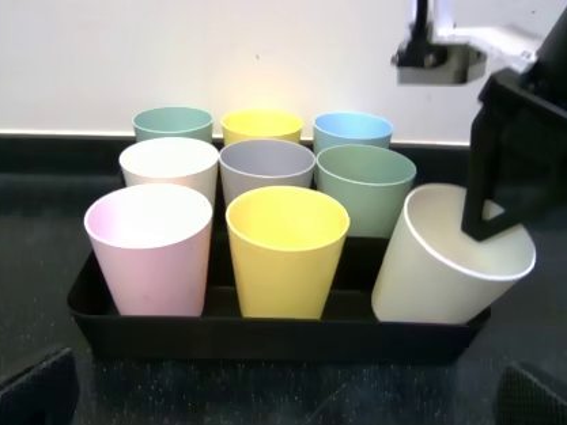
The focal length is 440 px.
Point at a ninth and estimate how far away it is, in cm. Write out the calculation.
Position in the image: (450, 265)
Endpoints: (390, 243), (513, 285)
Size in the image = sqrt((513 - 390)**2 + (285 - 243)**2) = 130 px
Real size ~ 7.0 cm
Depth = focal length * real size / size in the image = 440 * 7.0 / 130 = 23.7 cm
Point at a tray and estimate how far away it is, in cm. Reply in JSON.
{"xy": [110, 326], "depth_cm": 26.3}
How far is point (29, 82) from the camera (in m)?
0.470
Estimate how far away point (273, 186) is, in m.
0.295
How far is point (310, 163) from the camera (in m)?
0.357
